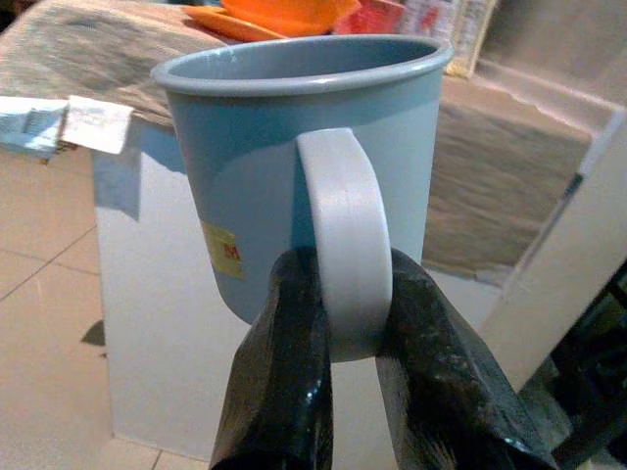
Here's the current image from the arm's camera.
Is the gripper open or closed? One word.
Closed
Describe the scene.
A gripper holds a blue-grey mug by its pale handle, with a small yellow sticker on the mug's side. Behind it is a table or counter with a worn-looking top and some orange items on it. The floor below is covered in beige tiles.
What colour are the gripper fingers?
The gripper fingers are black.
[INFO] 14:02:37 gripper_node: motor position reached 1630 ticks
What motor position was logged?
The logged motor position was 1630 ticks.
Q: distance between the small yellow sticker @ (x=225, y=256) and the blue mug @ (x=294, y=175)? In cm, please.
4.4
